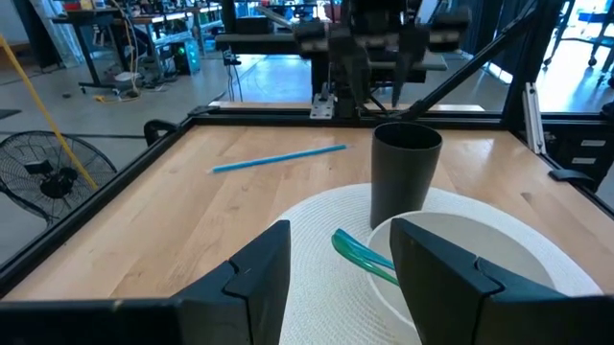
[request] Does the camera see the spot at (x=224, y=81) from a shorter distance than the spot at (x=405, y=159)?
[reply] No
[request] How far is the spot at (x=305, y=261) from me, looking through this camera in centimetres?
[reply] 36.1
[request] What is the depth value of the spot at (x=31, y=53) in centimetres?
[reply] 467.3
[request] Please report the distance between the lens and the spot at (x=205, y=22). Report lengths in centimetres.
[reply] 518.2
